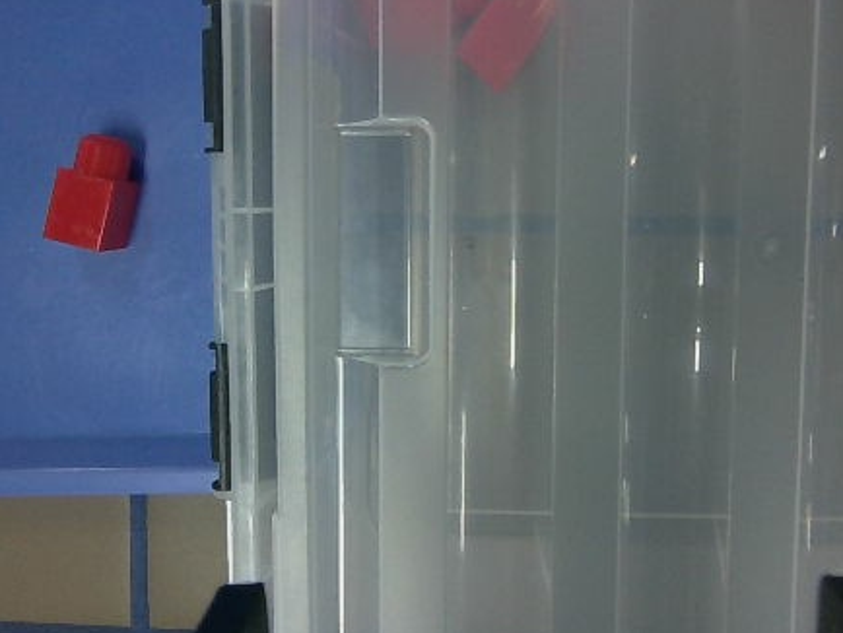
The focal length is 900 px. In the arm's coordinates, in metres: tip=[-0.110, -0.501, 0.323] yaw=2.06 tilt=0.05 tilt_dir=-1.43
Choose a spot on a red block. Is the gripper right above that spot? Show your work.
Red block: pixel (94, 202)
Where the gripper would land: (521, 329)
Error right in the picture ≈ -0.217 m
Error up in the picture ≈ 0.070 m
Picture right, in the arm's axes = (cos(yaw), sin(yaw)) = (cos(2.06), sin(2.06)) = (-0.470, 0.883)
Picture up, in the arm's axes = (-sin(yaw), cos(yaw)) = (-0.883, -0.470)
Move = error right × picture right + error up × picture up = -0.217 × (-0.470, 0.883) + 0.070 × (-0.883, -0.470) = (0.040, -0.225) m
Target = tip + move = (-0.110, -0.501) + (0.040, -0.225) = (-0.070, -0.726) m
Distance to move = √(0.040² + (-0.225)²) = 0.229 m
Lined up (within 0.02 m)? 0.229 ≥ 0.02, so no
